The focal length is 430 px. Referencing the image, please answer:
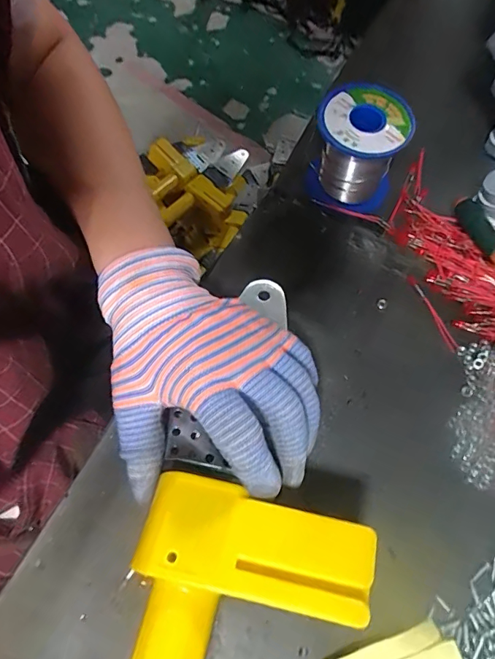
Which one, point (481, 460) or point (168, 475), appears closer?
point (168, 475)

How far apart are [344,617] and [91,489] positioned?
0.159 meters

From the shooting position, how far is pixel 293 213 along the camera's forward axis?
340 millimetres

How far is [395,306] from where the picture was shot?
30.5cm

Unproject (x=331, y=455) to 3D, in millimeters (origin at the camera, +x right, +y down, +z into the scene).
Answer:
(53, 80, 265)

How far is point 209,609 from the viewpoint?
196 millimetres

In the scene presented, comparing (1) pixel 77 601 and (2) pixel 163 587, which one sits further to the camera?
(1) pixel 77 601

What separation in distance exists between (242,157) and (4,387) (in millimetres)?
1030

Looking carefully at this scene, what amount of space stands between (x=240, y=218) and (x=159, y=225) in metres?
0.876

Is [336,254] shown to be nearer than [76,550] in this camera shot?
No

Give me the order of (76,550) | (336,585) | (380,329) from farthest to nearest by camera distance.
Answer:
(380,329), (76,550), (336,585)

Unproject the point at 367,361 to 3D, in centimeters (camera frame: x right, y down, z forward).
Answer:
(8.3, 2.2, 28.9)

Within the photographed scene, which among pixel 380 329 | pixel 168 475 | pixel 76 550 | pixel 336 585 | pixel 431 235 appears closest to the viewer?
pixel 336 585

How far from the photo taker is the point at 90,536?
0.249 m

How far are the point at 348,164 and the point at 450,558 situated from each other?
26.4 cm

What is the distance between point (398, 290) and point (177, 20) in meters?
1.874

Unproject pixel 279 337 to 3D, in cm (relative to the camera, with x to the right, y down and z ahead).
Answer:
(1.9, 0.5, 24.9)

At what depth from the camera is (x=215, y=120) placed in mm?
1523

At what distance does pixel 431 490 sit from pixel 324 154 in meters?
0.246

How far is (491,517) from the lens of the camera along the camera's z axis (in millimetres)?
249

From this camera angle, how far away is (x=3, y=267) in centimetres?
22.3

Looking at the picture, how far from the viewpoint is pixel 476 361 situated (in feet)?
0.935

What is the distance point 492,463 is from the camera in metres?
0.260
